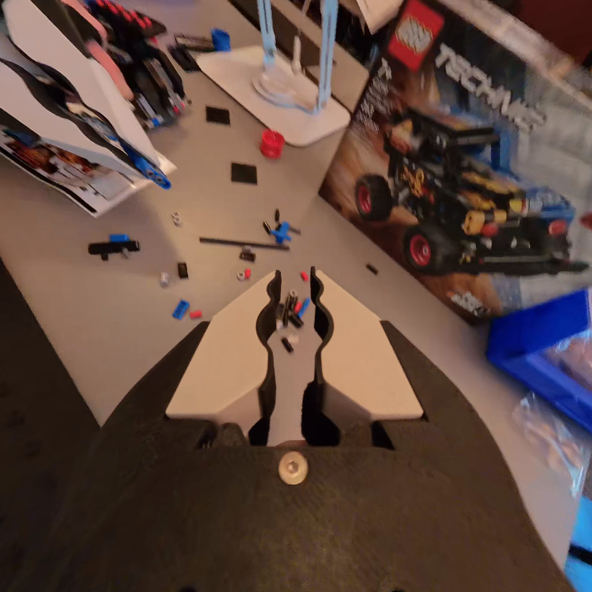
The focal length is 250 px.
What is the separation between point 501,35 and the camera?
16.6cm

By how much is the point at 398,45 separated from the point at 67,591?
308mm

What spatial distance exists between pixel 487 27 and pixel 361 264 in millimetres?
202

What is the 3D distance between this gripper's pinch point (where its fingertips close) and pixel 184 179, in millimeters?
221

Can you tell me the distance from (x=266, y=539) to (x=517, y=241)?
0.28 metres

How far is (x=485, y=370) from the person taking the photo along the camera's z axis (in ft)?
0.93

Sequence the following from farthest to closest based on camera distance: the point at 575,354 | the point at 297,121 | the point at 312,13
the point at 312,13 → the point at 297,121 → the point at 575,354

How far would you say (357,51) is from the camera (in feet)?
6.27

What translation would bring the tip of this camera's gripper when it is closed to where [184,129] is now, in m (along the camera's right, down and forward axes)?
(-0.144, -0.199, 0.167)

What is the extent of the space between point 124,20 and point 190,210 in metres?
0.18

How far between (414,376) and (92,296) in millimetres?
248

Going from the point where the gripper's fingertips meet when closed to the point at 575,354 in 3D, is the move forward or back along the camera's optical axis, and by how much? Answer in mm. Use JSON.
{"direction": "forward", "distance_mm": 71}

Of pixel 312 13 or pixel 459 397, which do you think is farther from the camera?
pixel 312 13

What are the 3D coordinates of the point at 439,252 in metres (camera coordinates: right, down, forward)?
(0.158, -0.048, 0.273)

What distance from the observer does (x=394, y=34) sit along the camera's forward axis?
19.2cm

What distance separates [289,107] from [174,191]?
9.99 inches

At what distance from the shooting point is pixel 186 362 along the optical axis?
0.08 meters

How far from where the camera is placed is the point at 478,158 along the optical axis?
0.20 metres

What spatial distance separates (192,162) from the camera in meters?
0.30

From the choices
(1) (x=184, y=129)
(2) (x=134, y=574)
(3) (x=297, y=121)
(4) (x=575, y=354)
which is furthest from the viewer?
(3) (x=297, y=121)

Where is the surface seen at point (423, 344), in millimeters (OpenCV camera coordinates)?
(142, 54, 277)

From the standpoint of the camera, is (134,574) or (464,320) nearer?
(134,574)

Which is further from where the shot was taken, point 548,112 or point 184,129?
point 184,129

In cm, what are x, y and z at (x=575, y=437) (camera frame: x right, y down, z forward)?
(30.0, 15.2, 26.7)

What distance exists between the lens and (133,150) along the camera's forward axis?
7.07 inches

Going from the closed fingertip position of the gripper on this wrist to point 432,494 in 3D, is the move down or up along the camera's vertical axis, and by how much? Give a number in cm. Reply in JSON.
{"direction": "down", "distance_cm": 5.2}

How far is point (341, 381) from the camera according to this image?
0.07 m
